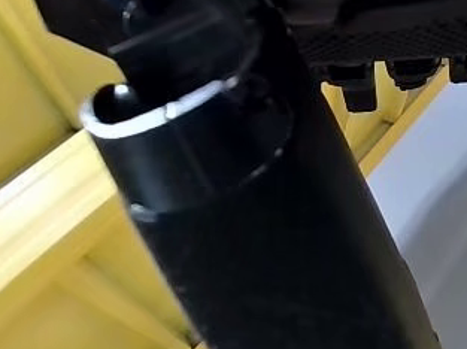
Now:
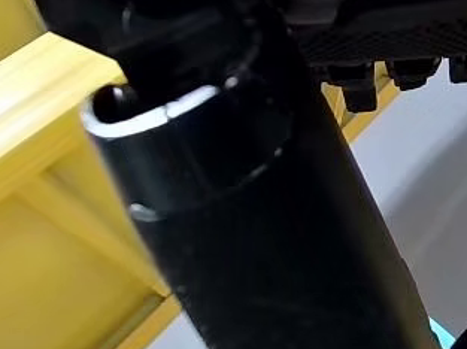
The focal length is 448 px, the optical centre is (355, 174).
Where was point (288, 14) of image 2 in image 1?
on the gripper
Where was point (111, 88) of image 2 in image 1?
on the gripper
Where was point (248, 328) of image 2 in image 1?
on the gripper
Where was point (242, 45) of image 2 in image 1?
on the gripper
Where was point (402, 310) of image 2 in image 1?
on the gripper
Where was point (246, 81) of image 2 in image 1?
on the gripper
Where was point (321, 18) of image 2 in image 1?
on the gripper
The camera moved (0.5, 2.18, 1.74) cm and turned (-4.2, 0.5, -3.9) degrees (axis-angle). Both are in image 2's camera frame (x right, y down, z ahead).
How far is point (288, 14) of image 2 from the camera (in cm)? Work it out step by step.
Match in image 1: it moves with the camera, so can't triangulate
Estimated depth ≈ 6.2 cm
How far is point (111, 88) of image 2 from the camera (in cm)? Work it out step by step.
Match in image 1: it moves with the camera, so can't triangulate
Estimated depth ≈ 5.8 cm
